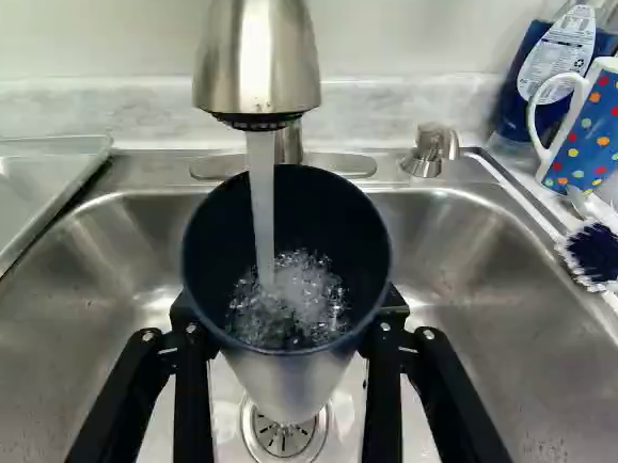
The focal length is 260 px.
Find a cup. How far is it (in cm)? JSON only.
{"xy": [290, 383], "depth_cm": 10.4}
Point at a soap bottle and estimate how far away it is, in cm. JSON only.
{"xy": [537, 67], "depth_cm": 31.4}
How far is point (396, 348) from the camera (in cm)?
11.3
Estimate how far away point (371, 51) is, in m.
0.358
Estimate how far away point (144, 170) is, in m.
0.367
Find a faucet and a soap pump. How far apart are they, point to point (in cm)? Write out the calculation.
Faucet: pixel (259, 47), depth ≈ 8.7 cm
Soap pump: pixel (428, 149), depth ≈ 33.1 cm
Offset across the image ≈ 19.6 cm
Depth offset = 33.1 - 8.7 = 24.4 cm
Distance = sqrt(offset across the image^2 + depth offset^2) = sqrt(19.6^2 + 24.4^2) = 31.3 cm
